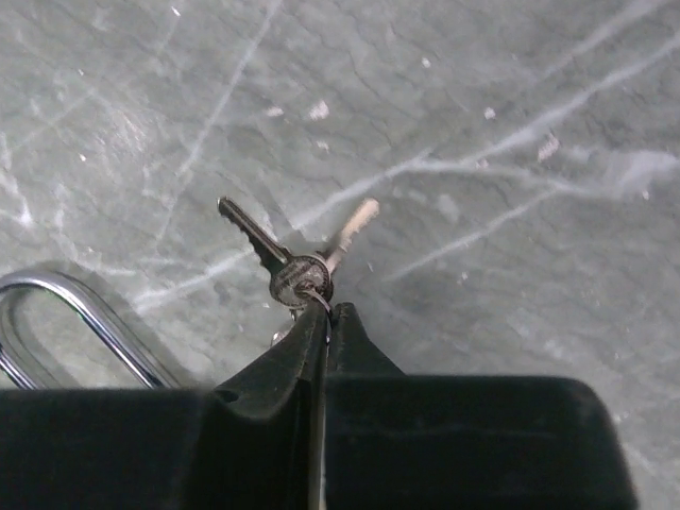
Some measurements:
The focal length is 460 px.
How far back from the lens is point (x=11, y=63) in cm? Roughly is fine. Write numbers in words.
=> fourteen centimetres
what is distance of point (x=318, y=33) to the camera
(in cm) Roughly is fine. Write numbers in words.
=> thirteen centimetres
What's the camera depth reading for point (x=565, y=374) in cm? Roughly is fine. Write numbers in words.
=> fifteen centimetres
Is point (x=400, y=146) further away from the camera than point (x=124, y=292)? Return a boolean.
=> false
